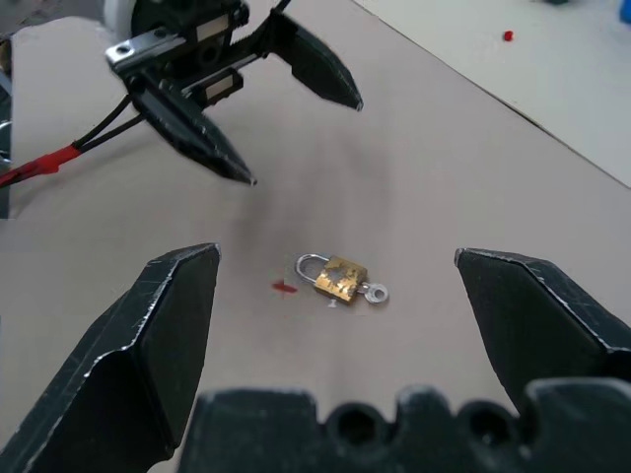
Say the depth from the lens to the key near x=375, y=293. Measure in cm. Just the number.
22.7
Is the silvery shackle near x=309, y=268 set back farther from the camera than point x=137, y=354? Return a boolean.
true
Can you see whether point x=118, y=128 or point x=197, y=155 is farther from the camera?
point x=118, y=128
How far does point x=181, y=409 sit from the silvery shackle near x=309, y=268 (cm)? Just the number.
17.6
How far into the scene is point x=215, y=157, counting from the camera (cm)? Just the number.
16.4
